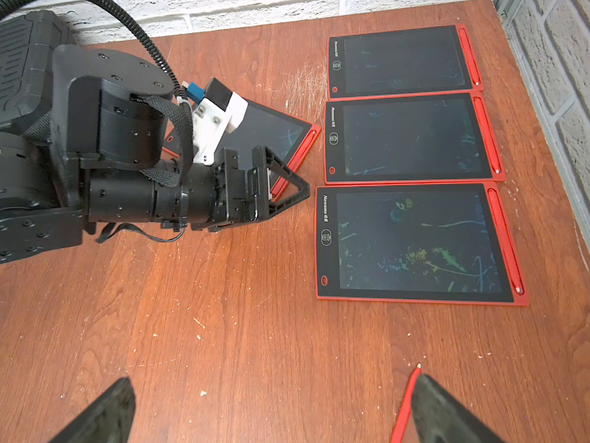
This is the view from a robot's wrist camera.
Tell me how far the end effector's fingertips are from the stylus @ [497, 208]. Use centimetres. Tell me briefly.
The Euclidean distance from the gripper fingertips to the stylus @ [497, 208] is 37.8 centimeters.
Give me the in-plane correction for aiming the gripper at the writing tablet @ [417, 139]. Use centimetres. Tell me briefly.
You point straight at the writing tablet @ [417, 139] after moving 19.5 centimeters right and 1.5 centimeters up.
Is the writing tablet @ [417, 139] beyond where the jaws end up after a 80 centimeters advance along their pointing direction?
No
